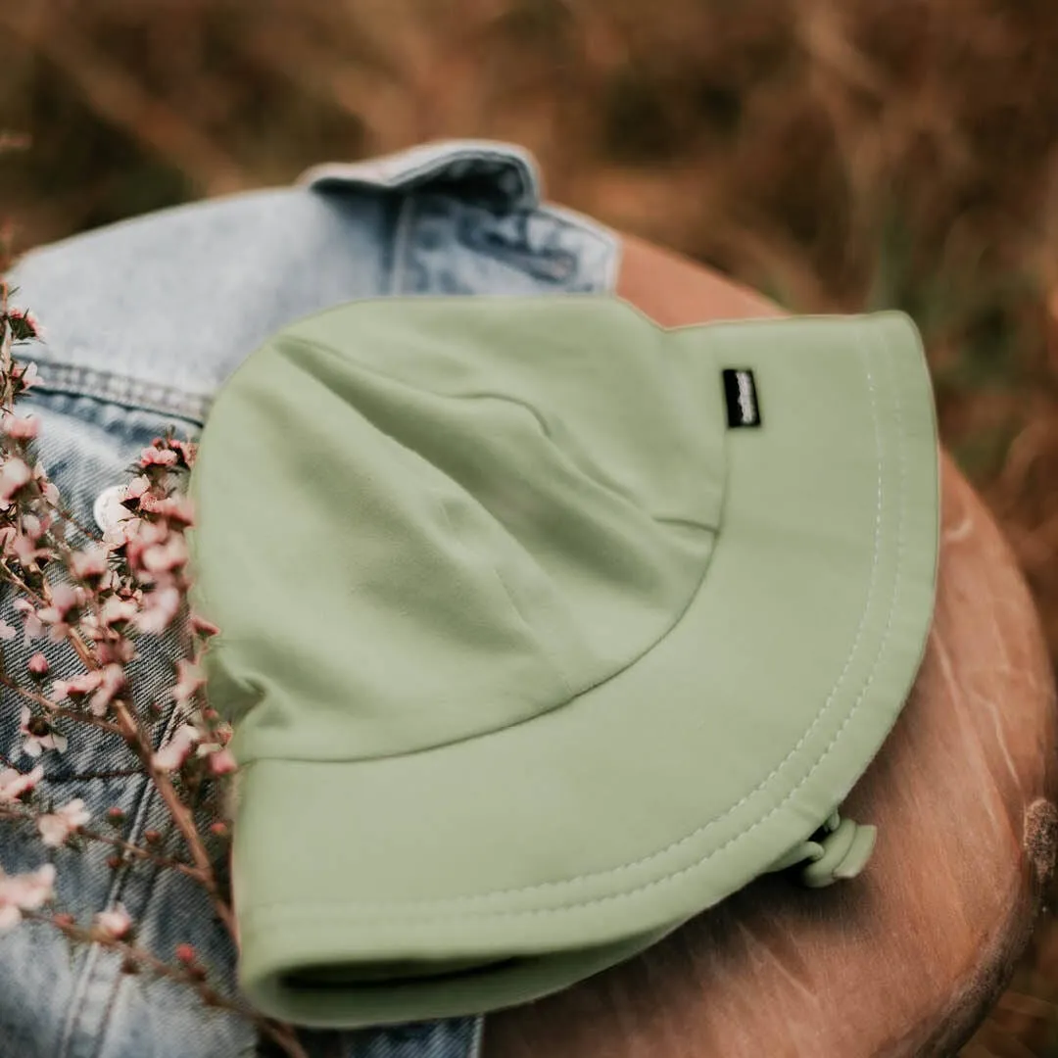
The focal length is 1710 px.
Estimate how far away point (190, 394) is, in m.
0.60
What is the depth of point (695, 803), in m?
0.49
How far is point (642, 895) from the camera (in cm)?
47.3
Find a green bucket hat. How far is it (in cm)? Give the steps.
Position in the image: (551, 629)
Edges: (233, 883), (915, 332)
Span in the image = √((915 - 233)² + (883 - 332)²) = 877 px
Real span ≈ 26.5 cm
Depth = focal length × real span / span in the image = 1710 × 26.5 / 877 = 51.7 cm
